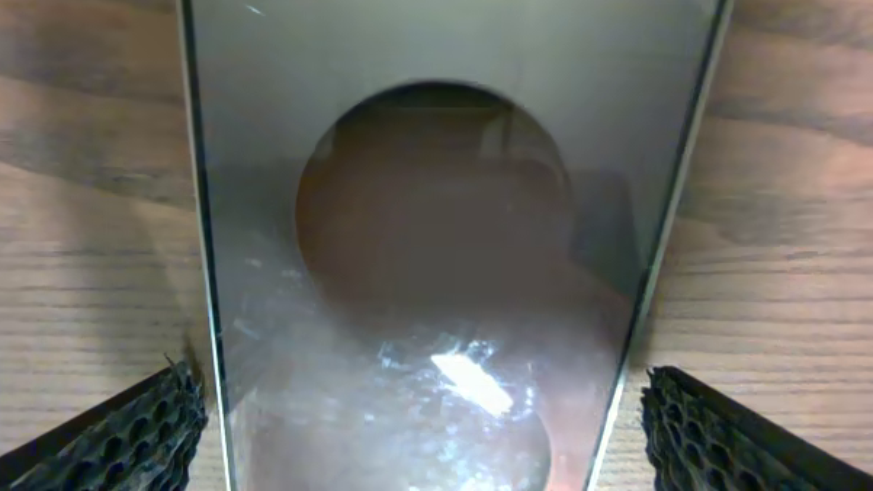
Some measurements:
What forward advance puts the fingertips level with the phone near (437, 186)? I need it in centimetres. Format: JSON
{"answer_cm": 0.5}

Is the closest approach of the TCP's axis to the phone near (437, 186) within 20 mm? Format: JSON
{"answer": false}

